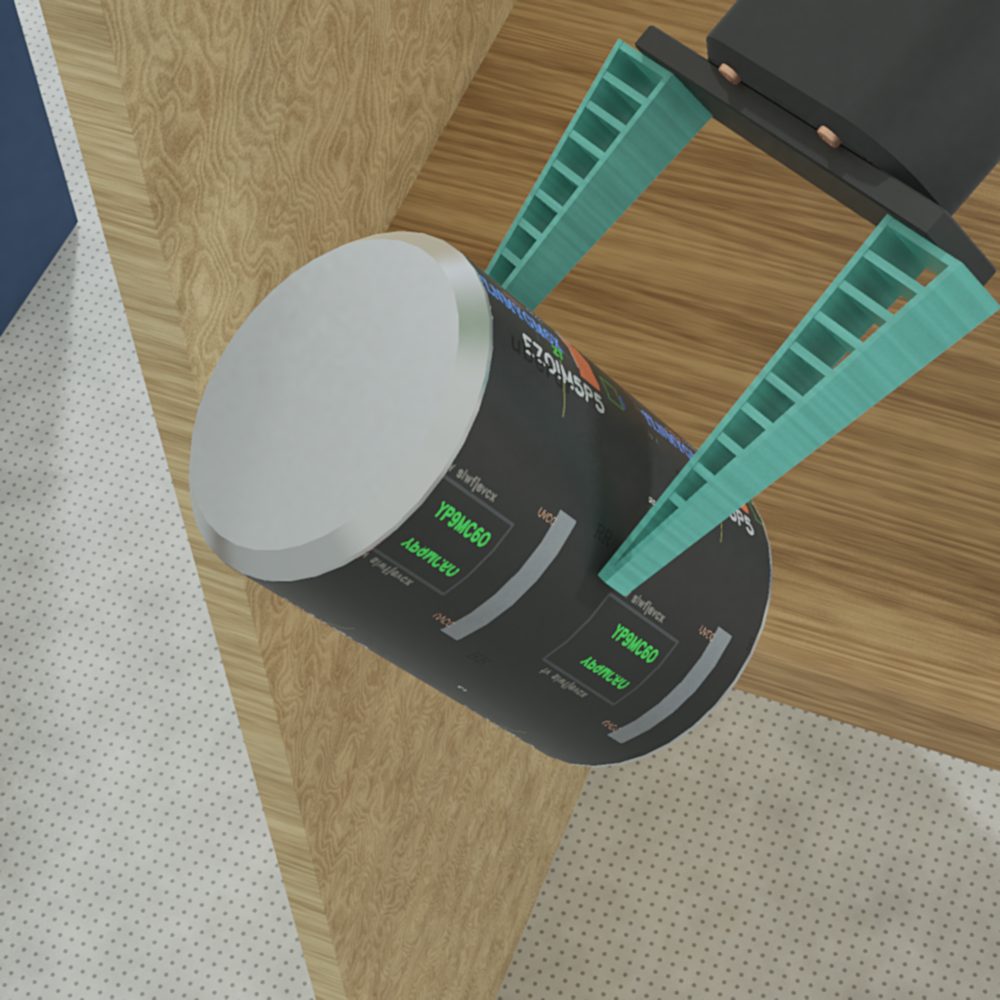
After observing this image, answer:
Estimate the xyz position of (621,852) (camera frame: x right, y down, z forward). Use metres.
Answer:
(0.091, 0.265, 1.604)

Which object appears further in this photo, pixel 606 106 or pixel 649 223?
pixel 649 223

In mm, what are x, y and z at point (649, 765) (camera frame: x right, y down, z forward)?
(116, 205, 1646)

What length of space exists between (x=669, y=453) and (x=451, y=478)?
2.71 inches

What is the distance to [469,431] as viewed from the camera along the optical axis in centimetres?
37.9

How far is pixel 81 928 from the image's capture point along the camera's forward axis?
158.4 cm

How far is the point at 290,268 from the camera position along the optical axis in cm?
75.6

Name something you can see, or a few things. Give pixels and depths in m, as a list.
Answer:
- can (469,502): 0.384 m

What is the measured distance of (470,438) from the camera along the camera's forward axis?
1.245ft

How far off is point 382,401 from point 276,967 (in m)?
1.234

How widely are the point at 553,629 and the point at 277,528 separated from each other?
59 mm

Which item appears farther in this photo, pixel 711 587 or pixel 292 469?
pixel 711 587

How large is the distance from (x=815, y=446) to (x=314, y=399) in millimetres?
95

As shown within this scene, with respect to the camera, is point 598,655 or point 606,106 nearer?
point 598,655

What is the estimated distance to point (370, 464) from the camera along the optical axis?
1.258 feet

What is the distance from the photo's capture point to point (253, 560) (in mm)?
394

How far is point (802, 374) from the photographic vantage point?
40.7 centimetres

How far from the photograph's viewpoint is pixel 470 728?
122.3 cm
